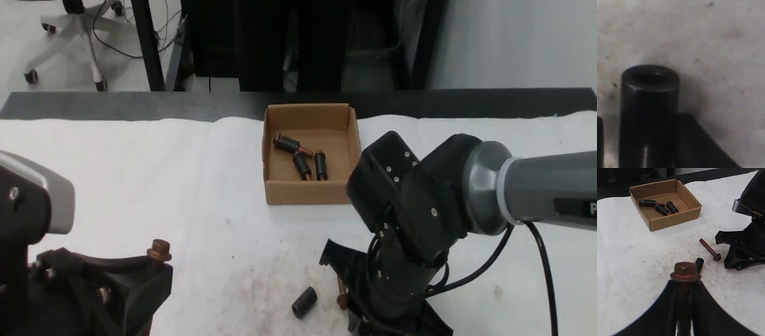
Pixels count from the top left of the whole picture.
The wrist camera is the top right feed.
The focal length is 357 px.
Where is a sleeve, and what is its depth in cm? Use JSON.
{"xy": [649, 135], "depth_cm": 10.1}
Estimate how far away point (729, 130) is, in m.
0.11
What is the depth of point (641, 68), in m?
0.11
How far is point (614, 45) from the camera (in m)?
0.11
